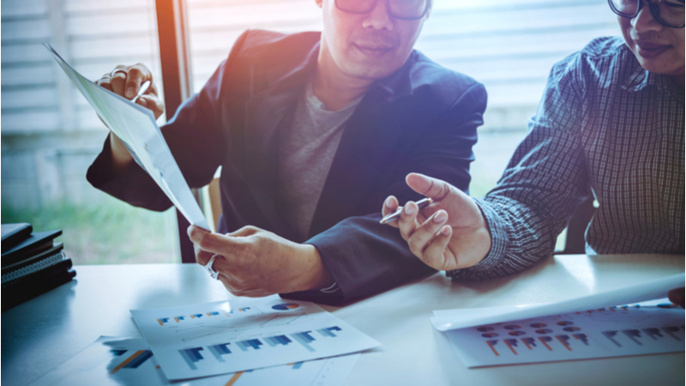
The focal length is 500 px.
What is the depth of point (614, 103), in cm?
88.2
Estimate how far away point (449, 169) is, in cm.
82.4
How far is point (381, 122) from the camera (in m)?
0.92
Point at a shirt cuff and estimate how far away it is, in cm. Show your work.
Location: (495, 245)
Edges: (476, 278), (497, 213)
Apparent size = sqrt((497 - 476)^2 + (278 - 213)^2) = 68 px
Physical size: about 9.5 cm
Depth = focal length * physical size / apparent size = 500 * 9.5 / 68 = 69.9 cm
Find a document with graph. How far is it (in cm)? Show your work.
Location: (244, 335)
Edges: (145, 337), (375, 340)
Apparent size = sqrt((375 - 145)^2 + (340 - 337)^2) = 230 px
Physical size: about 24.5 cm
Depth = focal length * physical size / apparent size = 500 * 24.5 / 230 = 53.3 cm
